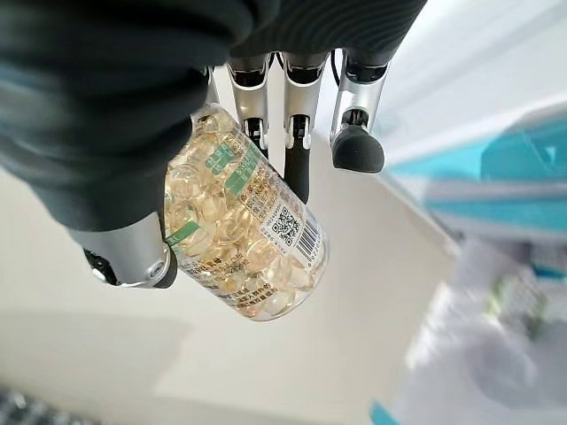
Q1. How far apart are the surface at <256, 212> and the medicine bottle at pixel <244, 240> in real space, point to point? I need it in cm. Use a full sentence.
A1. A straight line from the surface at <256, 212> to the medicine bottle at pixel <244, 240> would be 1.1 centimetres long.

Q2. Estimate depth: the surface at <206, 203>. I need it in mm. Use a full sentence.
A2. Seen from the camera, the surface at <206, 203> lies at a depth of 90 millimetres.

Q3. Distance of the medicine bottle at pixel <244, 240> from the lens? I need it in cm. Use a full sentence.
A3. Seen from the camera, the medicine bottle at pixel <244, 240> lies at a depth of 9.5 centimetres.

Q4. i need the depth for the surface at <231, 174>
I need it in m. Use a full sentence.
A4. In this image, the depth of the surface at <231, 174> is roughly 0.092 metres.

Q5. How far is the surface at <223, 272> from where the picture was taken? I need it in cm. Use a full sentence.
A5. The camera sees the surface at <223, 272> at a depth of 9.6 centimetres.

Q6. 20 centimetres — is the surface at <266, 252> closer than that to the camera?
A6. yes

